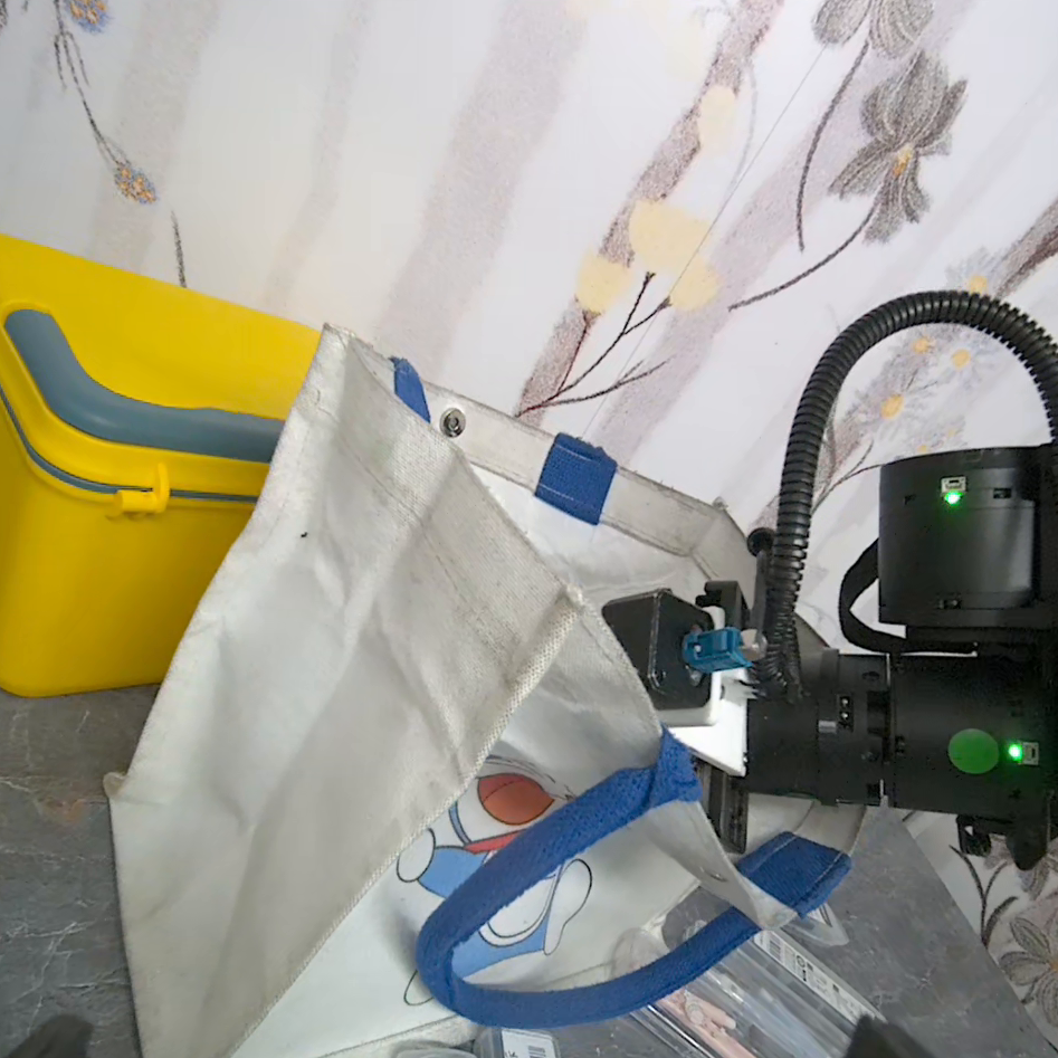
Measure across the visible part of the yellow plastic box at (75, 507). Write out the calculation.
Actual size ≈ 20.1 cm
Edge pixels: (19, 694), (144, 278)
Apparent size = √((144 − 19)² + (694 − 278)²) = 434 px
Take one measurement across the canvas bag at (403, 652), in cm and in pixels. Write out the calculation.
Actual size ≈ 24.9 cm
Edge pixels: (319, 347), (506, 1022)
Apparent size = √((506 − 319)² + (1022 − 347)²) = 700 px
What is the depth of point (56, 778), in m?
0.335
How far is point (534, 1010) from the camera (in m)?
0.303
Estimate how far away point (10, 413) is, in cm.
30.1
